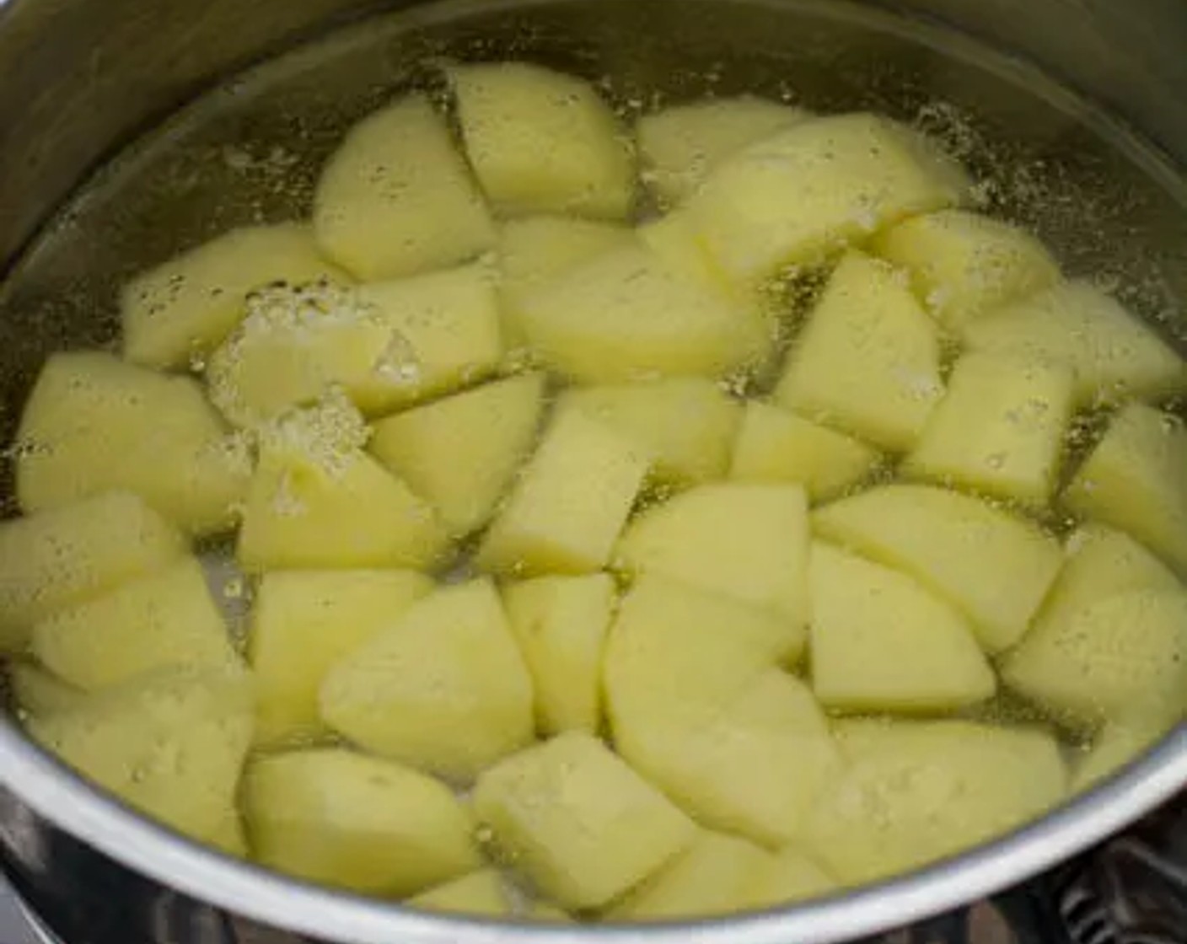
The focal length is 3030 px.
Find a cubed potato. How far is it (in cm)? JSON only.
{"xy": [819, 191], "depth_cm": 56.9}
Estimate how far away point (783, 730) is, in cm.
50.2
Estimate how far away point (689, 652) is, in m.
0.512
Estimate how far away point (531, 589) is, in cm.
52.3
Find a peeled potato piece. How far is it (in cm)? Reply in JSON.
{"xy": [927, 792], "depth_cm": 49.1}
